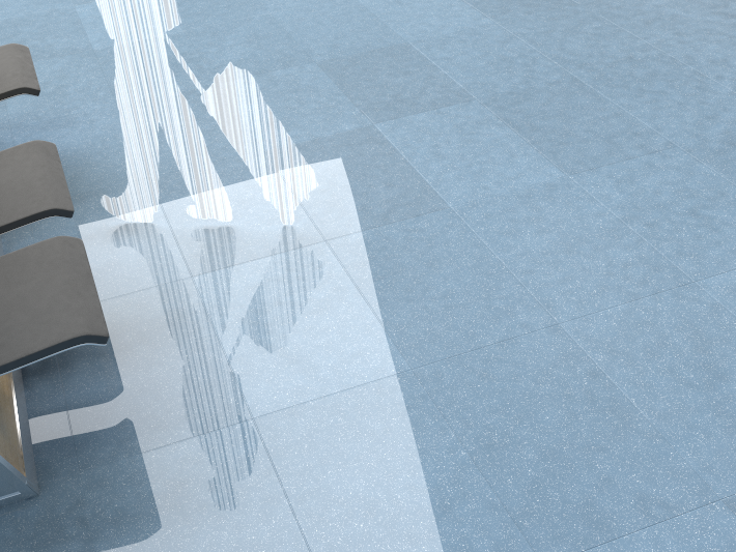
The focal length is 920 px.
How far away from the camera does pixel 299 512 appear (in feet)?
7.59

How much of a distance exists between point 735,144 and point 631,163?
433 millimetres

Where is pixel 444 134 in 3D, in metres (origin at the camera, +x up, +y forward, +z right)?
(0.59, 3.86, 0.32)

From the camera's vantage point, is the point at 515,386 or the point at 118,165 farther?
the point at 118,165

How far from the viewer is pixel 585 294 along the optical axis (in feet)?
9.74

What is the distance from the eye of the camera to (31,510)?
2.34 metres

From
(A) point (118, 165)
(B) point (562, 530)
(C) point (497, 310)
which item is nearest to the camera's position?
(B) point (562, 530)

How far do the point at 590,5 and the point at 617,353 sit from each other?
2755 mm

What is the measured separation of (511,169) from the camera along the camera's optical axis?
3.61 m

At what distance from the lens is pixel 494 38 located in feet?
15.2

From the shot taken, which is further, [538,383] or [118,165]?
[118,165]

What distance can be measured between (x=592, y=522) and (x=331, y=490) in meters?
0.65

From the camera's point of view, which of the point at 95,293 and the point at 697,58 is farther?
the point at 697,58

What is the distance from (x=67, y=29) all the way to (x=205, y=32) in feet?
2.68

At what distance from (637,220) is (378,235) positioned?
2.98 feet

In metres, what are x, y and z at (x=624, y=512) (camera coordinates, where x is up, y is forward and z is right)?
(-0.58, 2.28, 0.63)

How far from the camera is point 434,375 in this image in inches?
106

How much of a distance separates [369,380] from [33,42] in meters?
3.28

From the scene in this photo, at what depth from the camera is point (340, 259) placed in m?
3.18

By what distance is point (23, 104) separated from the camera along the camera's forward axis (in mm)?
4308

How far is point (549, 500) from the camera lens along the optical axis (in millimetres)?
2319

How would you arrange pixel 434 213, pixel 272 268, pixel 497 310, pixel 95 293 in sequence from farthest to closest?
pixel 434 213, pixel 272 268, pixel 497 310, pixel 95 293

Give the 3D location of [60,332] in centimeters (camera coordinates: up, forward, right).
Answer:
(-14, 228, -78)
